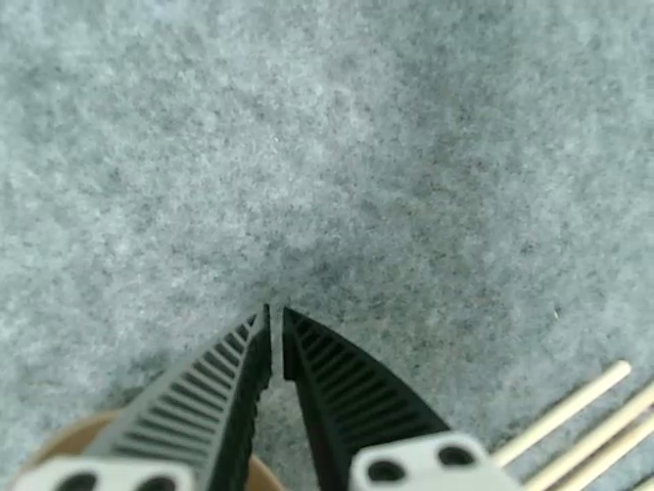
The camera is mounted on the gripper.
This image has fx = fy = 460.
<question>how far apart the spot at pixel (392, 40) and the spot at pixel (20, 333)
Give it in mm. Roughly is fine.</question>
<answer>Around 128 millimetres.</answer>
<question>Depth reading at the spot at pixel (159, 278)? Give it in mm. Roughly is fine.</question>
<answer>About 129 millimetres from the camera.</answer>
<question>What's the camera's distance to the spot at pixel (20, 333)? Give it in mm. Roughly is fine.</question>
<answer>It's roughly 126 millimetres from the lens.</answer>
